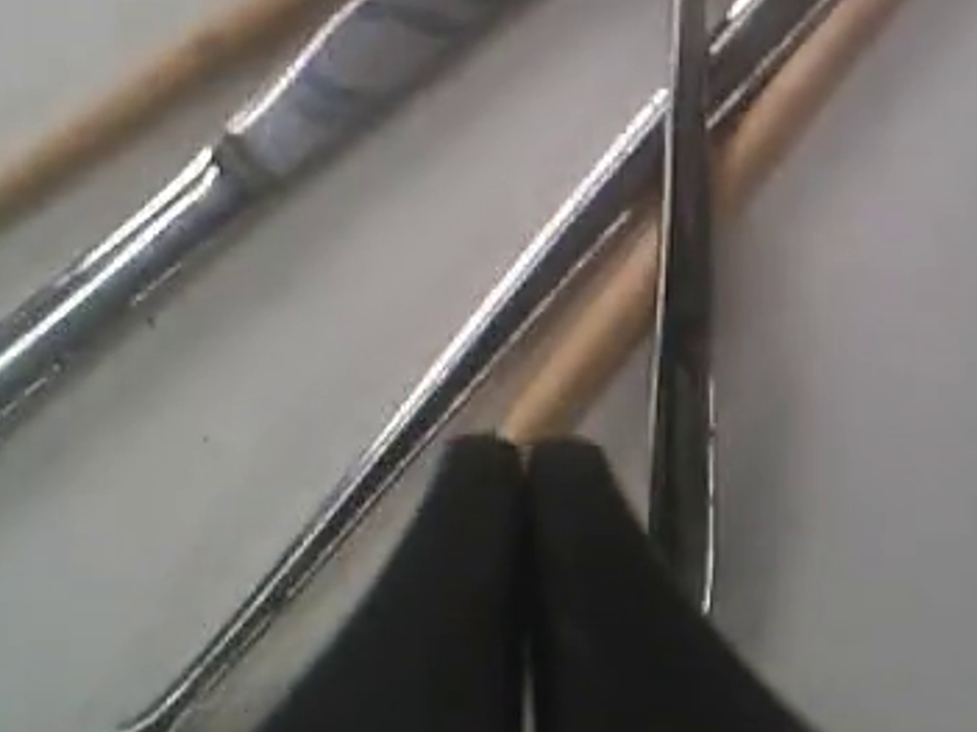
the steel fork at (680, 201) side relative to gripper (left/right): right
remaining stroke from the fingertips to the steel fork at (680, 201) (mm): 87
